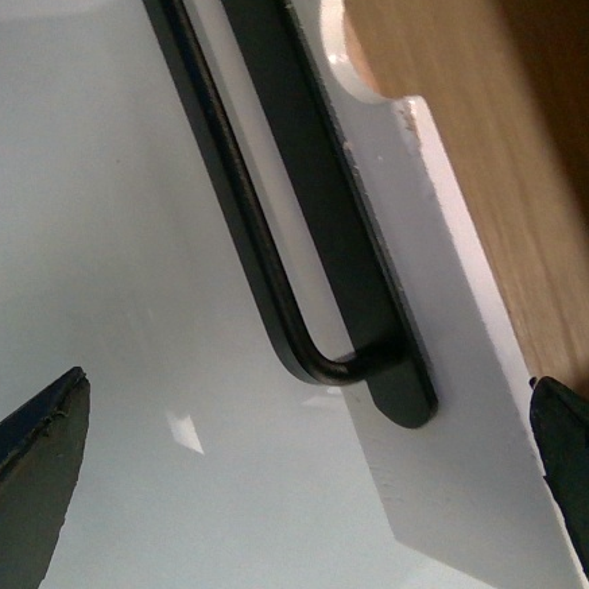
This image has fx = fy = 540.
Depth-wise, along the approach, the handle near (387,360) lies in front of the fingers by 1.8 inches.
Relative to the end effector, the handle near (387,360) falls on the right.
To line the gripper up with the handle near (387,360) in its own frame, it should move 1.1 inches right and 1.1 inches down.
